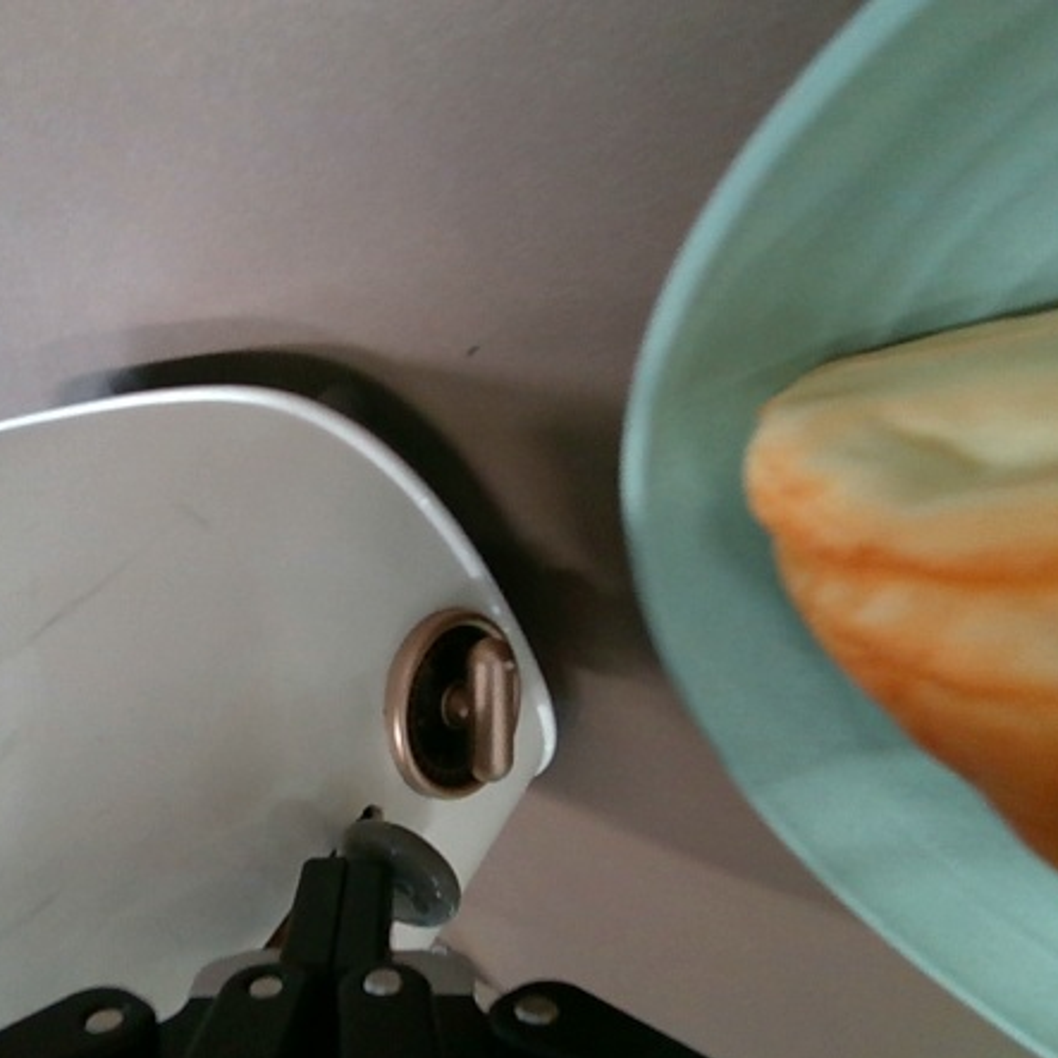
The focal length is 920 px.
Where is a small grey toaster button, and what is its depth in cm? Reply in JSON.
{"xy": [414, 877], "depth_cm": 15.8}
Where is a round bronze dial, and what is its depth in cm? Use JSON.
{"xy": [457, 703], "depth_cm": 20.1}
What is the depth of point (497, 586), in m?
0.211
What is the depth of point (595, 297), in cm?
14.7
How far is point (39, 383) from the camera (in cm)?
35.0
